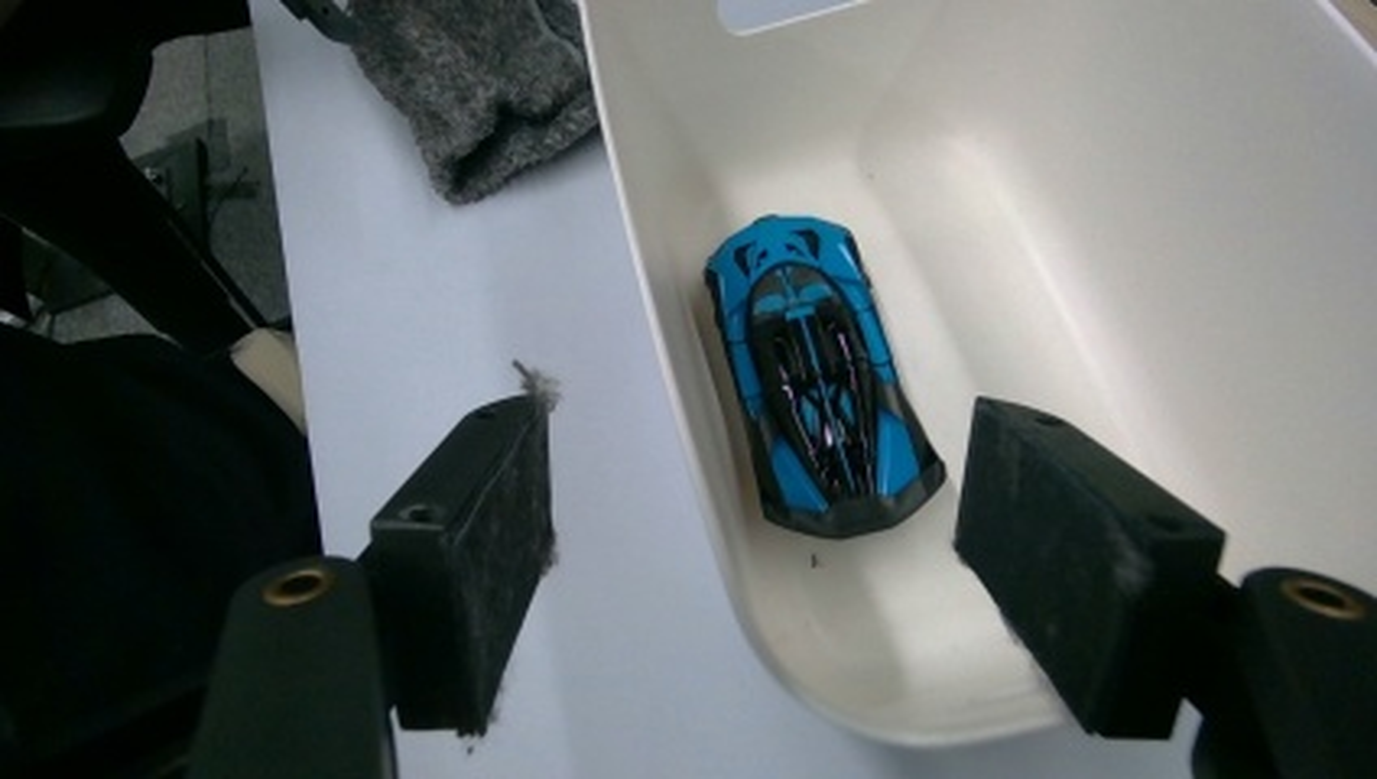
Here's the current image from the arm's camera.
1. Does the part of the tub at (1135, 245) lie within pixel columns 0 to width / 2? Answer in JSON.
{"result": "no"}
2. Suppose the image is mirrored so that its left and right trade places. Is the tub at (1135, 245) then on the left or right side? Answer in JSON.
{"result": "left"}
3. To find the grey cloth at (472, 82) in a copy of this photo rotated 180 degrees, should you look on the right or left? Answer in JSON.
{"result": "right"}
